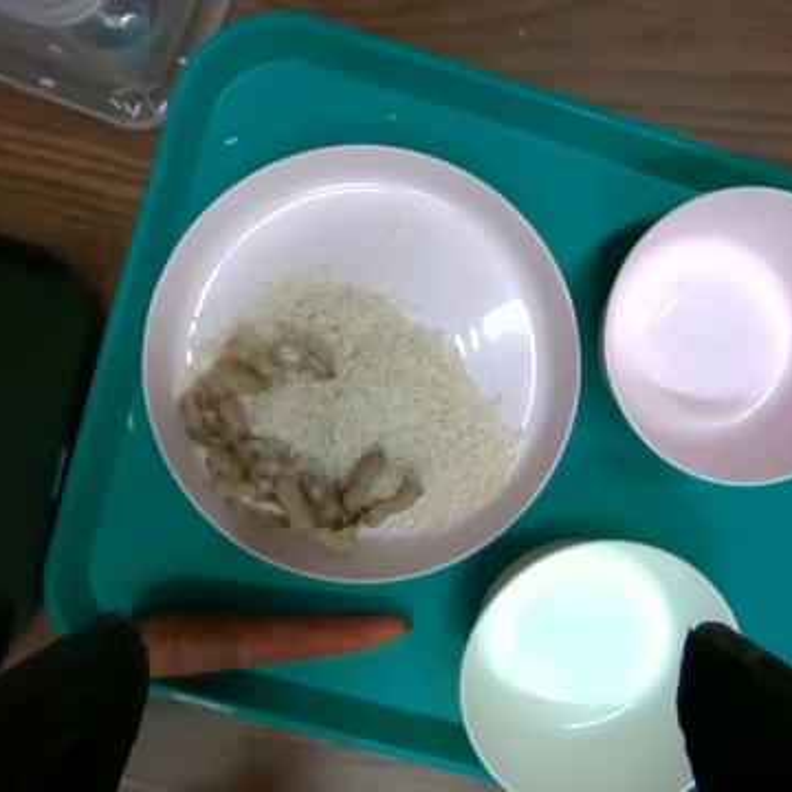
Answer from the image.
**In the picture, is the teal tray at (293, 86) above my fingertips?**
Yes.

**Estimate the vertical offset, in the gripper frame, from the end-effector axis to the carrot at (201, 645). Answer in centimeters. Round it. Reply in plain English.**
The up/down offset of the carrot at (201, 645) from the tool axis, in the gripper frame, is 15 centimeters down.

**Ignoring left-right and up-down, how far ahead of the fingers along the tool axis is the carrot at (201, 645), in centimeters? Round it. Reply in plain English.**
Ignoring sideways offset, the carrot at (201, 645) is ahead of the fingertips along the approach axis by 15 centimeters.

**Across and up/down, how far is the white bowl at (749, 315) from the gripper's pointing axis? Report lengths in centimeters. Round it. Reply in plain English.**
The in-plane displacement from the gripper axis to the white bowl at (749, 315) amounts to 15 centimeters right and 4 centimeters down.

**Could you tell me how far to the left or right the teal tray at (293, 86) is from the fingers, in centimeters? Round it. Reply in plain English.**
Relative to the jaws, the side-to-side position of the teal tray at (293, 86) is 5 centimeters left.

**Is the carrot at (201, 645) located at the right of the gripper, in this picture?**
No

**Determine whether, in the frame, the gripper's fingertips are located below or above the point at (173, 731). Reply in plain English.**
In the frame, the gripper's fingertips are above the point at (173, 731).

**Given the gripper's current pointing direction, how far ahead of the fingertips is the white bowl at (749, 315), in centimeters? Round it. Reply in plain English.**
The along-axis distance from the fingertips to the white bowl at (749, 315) works out to 24 centimeters.

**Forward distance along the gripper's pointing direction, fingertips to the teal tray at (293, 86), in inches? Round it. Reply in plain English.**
In the pointing direction, the distance still to close between the jaws and the teal tray at (293, 86) is 11 inches.

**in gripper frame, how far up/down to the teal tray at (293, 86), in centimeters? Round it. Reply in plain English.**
In the gripper's frame, the vertical correction needed to align with the teal tray at (293, 86) is 6 centimeters up.

